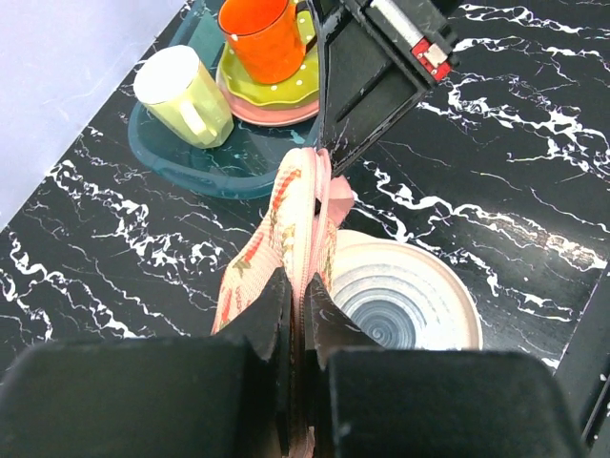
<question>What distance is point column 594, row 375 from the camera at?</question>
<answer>about 0.320 meters</answer>
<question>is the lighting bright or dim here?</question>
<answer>bright and even</answer>
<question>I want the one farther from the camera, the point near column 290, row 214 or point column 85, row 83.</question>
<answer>point column 85, row 83</answer>
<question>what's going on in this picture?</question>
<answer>black grippers are holding a patterned cloth above a dark marbled surface, with a round dish and a tub of dishes nearby.</answer>
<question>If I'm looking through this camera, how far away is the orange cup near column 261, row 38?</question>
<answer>about 0.419 meters</answer>
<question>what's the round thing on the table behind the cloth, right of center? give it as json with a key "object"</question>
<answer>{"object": "white dish"}</answer>
